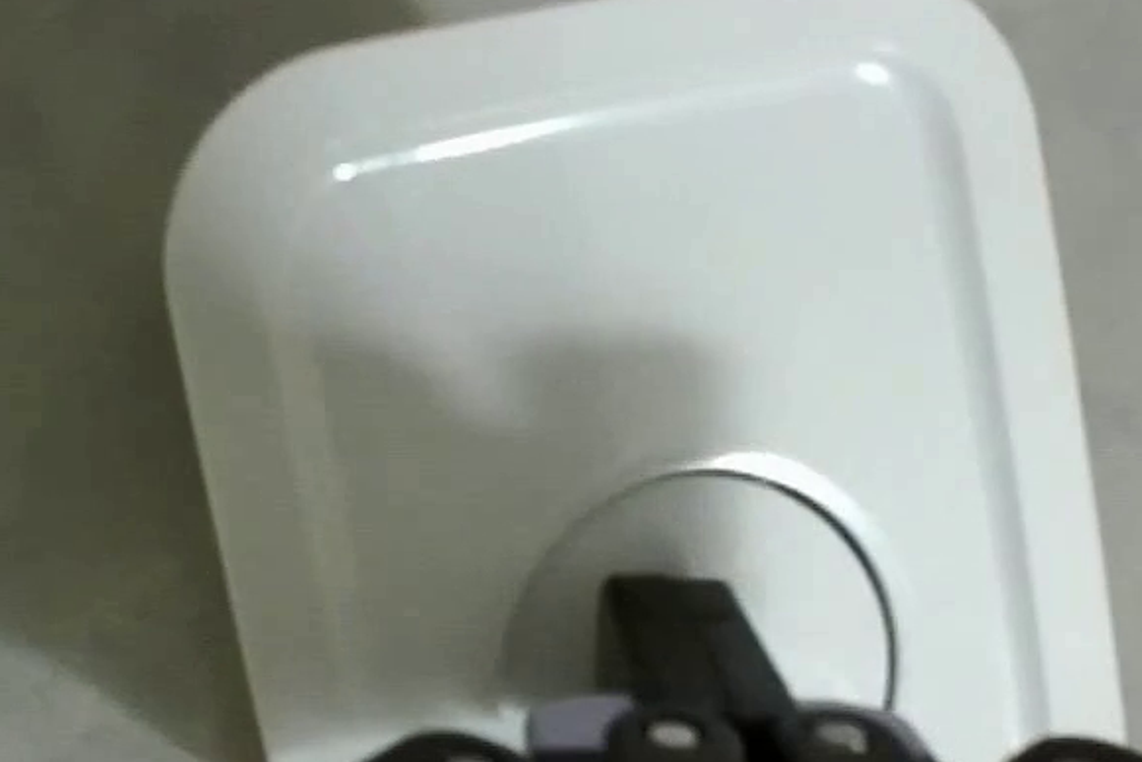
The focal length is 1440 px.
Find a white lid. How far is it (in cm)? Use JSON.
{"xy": [595, 251], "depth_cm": 16.1}
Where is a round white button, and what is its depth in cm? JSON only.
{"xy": [774, 538], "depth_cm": 17.1}
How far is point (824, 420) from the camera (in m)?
0.169
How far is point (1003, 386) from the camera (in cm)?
17.0
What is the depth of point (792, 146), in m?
0.164
